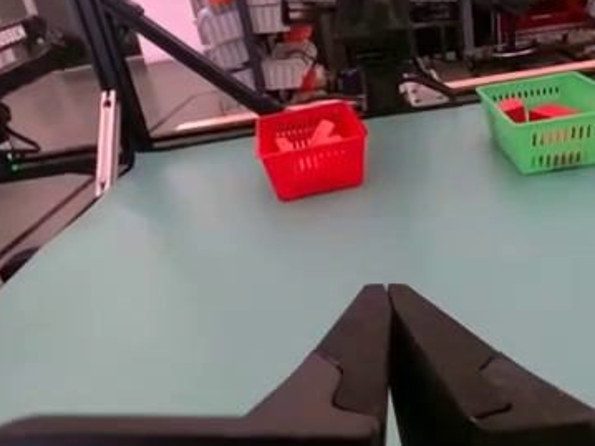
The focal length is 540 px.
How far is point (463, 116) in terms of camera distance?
1.811 ft

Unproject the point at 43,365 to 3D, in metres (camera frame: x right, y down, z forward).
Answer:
(-0.153, 0.086, 0.337)

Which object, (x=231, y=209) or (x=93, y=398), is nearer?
(x=93, y=398)

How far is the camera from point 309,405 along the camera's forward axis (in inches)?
2.37

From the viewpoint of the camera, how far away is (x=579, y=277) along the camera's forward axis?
11.83 inches

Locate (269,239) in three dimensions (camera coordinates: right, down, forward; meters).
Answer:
(-0.020, 0.012, 0.413)

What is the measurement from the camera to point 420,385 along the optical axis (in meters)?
0.08

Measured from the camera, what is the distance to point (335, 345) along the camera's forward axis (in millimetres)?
77

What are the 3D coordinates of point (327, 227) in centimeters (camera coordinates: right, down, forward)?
(2.4, 0.4, 41.1)

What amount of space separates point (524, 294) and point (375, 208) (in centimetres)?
15.1

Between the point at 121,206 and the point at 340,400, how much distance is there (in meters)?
0.49

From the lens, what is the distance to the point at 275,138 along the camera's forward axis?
52.7 cm

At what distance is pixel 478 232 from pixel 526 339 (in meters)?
0.11

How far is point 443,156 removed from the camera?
0.48 metres

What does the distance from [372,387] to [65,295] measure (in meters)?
0.38

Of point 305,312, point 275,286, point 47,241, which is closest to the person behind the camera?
point 305,312

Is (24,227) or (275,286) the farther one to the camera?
(24,227)

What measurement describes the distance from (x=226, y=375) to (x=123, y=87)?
0.51 meters

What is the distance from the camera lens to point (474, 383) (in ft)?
0.21

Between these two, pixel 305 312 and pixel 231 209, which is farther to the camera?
pixel 231 209

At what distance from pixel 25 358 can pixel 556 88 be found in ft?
1.55

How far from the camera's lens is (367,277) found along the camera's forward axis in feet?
1.15

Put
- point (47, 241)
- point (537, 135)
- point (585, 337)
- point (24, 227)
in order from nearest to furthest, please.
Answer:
point (585, 337)
point (537, 135)
point (47, 241)
point (24, 227)
